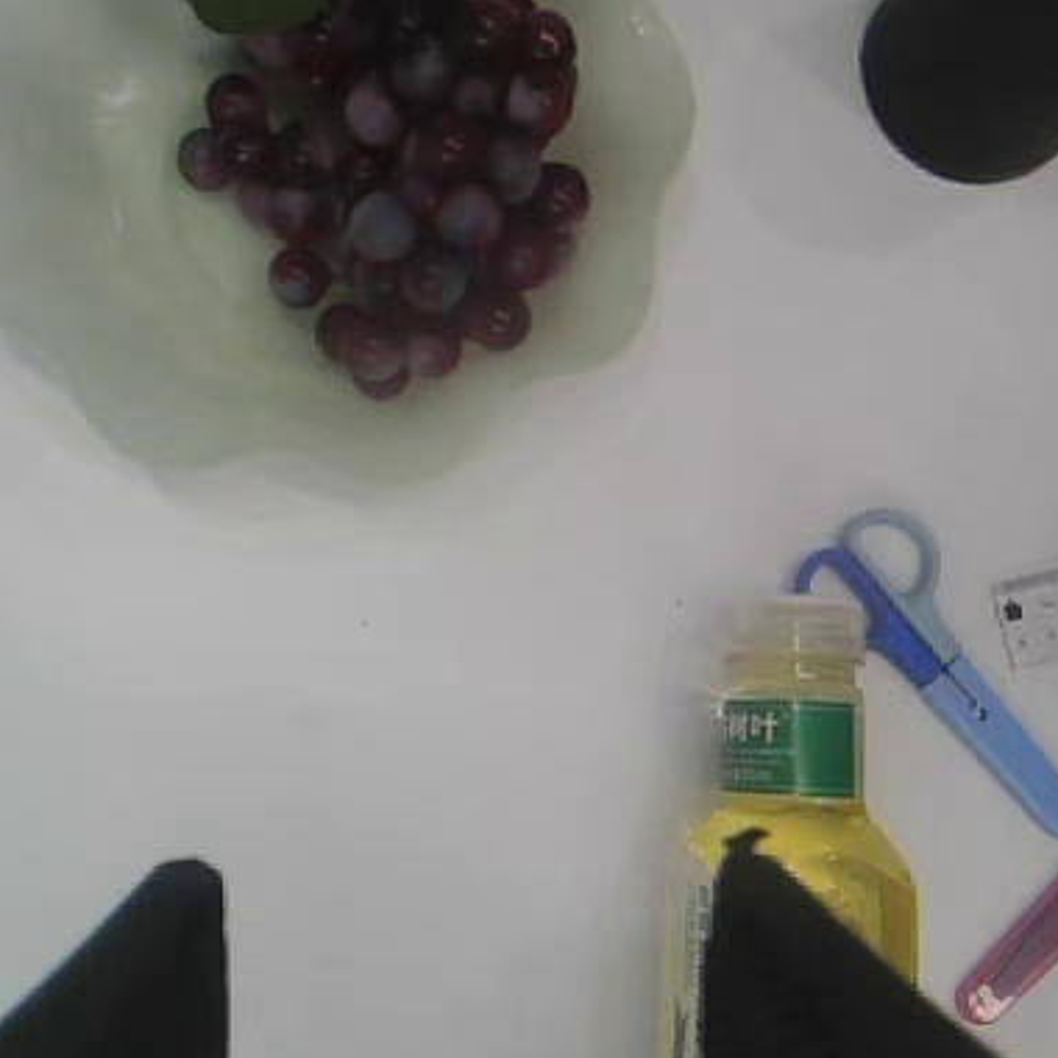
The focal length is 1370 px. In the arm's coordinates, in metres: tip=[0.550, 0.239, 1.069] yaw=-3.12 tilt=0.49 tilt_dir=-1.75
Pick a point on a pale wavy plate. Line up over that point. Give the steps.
Pale wavy plate: pixel (62, 76)
Going straight down, the gripper lands at: (344, 809)
Error right in the image ≈ -0.091 m
Error up in the image ≈ 0.222 m
Image right, in the arm's axes = (cos(yaw), sin(yaw)) = (cos(-3.12), sin(-3.12)) = (-1.000, -0.022)
Image up, in the arm's axes = (-sin(yaw), cos(yaw)) = (0.022, -1.000)
Move = error right · image right + error up · image up = -0.091 · (-1.000, -0.022) + 0.222 · (0.022, -1.000) = (0.096, -0.220) m
Target = tip + move = (0.550, 0.239) + (0.096, -0.220) = (0.646, 0.019) m
Distance to move = √(0.096² + (-0.220)²) = 0.240 m
Lined up to begin with (within 0.02 m)? 0.240 ≥ 0.02, so no
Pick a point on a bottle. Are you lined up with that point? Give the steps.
Bottle: pixel (792, 703)
Going straight down, the gripper lands at: (344, 809)
Error right in the image ≈ 0.126 m
Error up in the image ≈ 0.034 m
Image right, in the arm's axes = (cos(yaw), sin(yaw)) = (cos(-3.12), sin(-3.12)) = (-1.000, -0.022)
Image up, in the arm's axes = (-sin(yaw), cos(yaw)) = (0.022, -1.000)
Move = error right · image right + error up · image up = 0.126 · (-1.000, -0.022) + 0.034 · (0.022, -1.000) = (-0.125, -0.037) m
Target = tip + move = (0.550, 0.239) + (-0.125, -0.037) = (0.425, 0.202) m
Distance to move = √((-0.125)² + (-0.037)²) = 0.130 m
Lined up (within 0.02 m)? 0.130 ≥ 0.02, so no
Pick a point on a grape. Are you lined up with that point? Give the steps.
Grape: pixel (199, 154)
Going straight down, the gripper lands at: (344, 809)
Error right in the image ≈ -0.050 m
Error up in the image ≈ 0.200 m
Image right, in the arm's axes = (cos(yaw), sin(yaw)) = (cos(-3.12), sin(-3.12)) = (-1.000, -0.022)
Image up, in the arm's axes = (-sin(yaw), cos(yaw)) = (0.022, -1.000)
Move = error right · image right + error up · image up = -0.050 · (-1.000, -0.022) + 0.200 · (0.022, -1.000) = (0.054, -0.199) m
Target = tip + move = (0.550, 0.239) + (0.054, -0.199) = (0.604, 0.040) m
Distance to move = √(0.054² + (-0.199)²) = 0.206 m
Lined up (within 0.02 m)? 0.206 ≥ 0.02, so no
